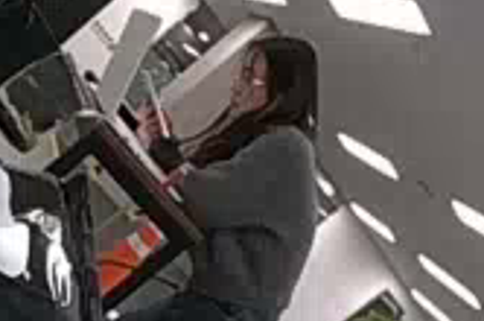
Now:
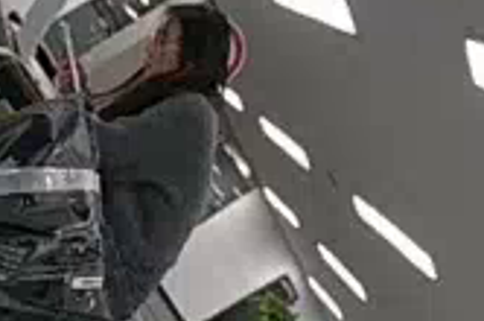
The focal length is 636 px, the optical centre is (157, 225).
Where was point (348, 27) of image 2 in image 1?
[422, 29]
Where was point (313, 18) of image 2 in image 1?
[382, 26]
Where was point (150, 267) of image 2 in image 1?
[264, 311]
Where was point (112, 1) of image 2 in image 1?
[171, 43]
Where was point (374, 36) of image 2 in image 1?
[454, 33]
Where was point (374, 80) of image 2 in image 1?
[459, 78]
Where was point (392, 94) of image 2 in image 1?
[481, 90]
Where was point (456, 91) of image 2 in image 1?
out of view
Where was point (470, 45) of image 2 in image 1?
out of view
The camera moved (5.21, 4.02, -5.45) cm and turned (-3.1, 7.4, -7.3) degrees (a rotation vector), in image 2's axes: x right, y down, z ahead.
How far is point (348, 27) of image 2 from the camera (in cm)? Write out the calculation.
Match in image 1: (422, 29)
Lens distortion: small
Without the rotation = (422, 29) rotated by (3.1, -7.4, 7.3) degrees = (357, 30)
Disparity in x = 357 - 348 = 9 px, too small to triangulate
Depth by eye ≈ 406.6 cm
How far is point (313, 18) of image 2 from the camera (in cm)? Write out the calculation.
Match in image 1: (382, 26)
Lens distortion: small
Without the rotation = (382, 26) rotated by (3.1, -7.4, 7.3) degrees = (321, 21)
Disparity in x = 321 - 313 = 8 px, too small to triangulate
Depth by eye ≈ 450.2 cm
